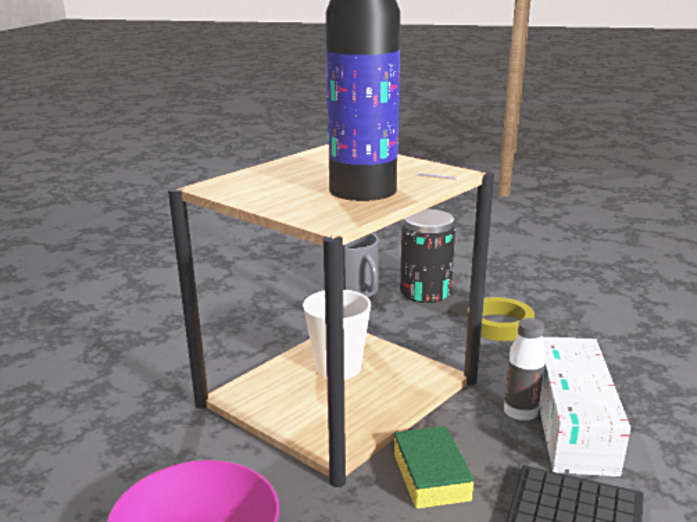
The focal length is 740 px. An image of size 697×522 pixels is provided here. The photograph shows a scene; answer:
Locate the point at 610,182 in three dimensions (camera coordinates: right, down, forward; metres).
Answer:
(0.643, -0.191, 1.841)

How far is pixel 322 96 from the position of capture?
2867 millimetres

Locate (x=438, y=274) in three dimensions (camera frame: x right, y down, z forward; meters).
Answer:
(0.146, 0.022, 1.214)

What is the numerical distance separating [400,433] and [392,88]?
15.19 inches

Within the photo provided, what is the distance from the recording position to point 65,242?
150.7cm

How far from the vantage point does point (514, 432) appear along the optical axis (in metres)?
0.90

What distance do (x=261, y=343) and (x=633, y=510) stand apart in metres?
0.58

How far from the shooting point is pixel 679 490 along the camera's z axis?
0.80 meters

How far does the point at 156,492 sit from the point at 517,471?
404 millimetres

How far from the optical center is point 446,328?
1.16m

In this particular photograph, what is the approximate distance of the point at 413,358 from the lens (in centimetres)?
104.9

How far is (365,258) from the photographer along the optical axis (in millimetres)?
1217

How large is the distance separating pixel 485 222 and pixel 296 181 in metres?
0.24

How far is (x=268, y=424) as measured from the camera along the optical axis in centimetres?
90.6

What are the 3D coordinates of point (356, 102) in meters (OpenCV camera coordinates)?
(0.008, -0.160, 0.765)

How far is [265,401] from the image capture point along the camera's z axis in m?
0.95
